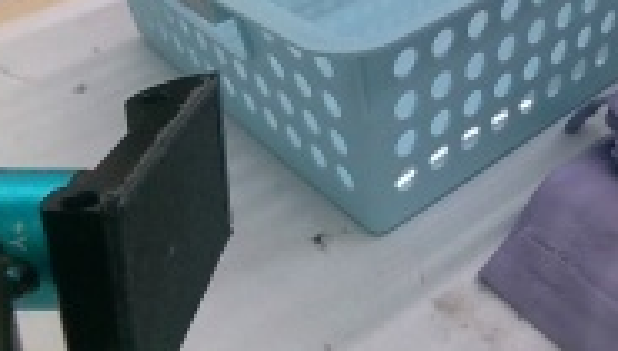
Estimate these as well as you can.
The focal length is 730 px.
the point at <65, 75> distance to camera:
35.8 cm
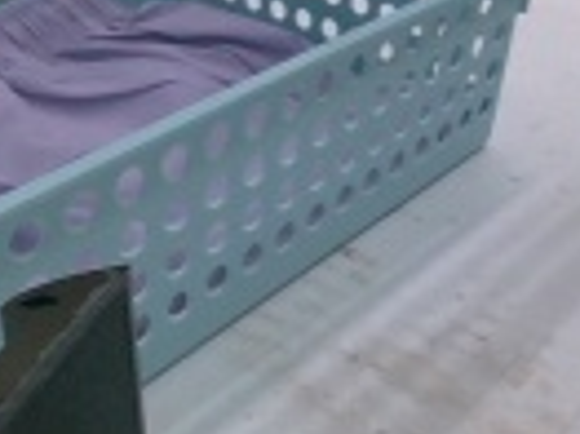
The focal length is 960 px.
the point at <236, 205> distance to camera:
27.4 cm
